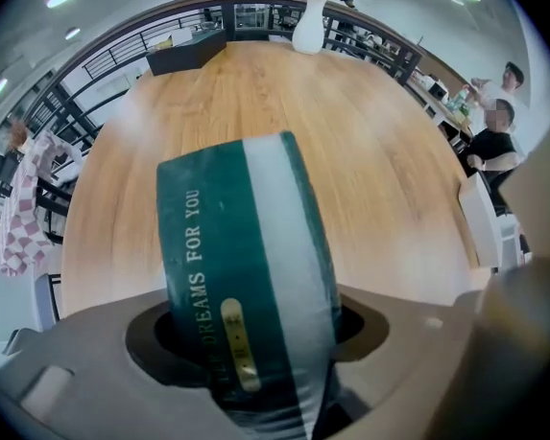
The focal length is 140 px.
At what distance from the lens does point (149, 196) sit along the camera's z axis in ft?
0.432

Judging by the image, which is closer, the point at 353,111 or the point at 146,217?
the point at 146,217

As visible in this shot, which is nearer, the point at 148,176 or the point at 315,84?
the point at 148,176

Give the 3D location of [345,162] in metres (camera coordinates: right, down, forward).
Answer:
(0.094, -0.075, 0.176)

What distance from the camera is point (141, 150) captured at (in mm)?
145

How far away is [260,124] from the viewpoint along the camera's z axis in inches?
6.98

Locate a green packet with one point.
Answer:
[238,258]

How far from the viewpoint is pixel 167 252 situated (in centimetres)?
7.5

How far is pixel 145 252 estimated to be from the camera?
11.7 centimetres

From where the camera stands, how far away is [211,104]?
0.595ft

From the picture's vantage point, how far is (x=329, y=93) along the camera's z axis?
9.00 inches

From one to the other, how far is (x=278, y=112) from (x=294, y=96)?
2.60 inches

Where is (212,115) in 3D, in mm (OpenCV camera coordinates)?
(-91, -157, 174)

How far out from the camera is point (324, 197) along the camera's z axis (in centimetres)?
15.7

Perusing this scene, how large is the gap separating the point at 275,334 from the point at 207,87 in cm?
36.4

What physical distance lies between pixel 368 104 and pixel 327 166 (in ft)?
0.797

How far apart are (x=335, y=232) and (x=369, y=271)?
5.9 cm

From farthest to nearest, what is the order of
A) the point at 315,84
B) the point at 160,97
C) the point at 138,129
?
the point at 315,84 → the point at 160,97 → the point at 138,129
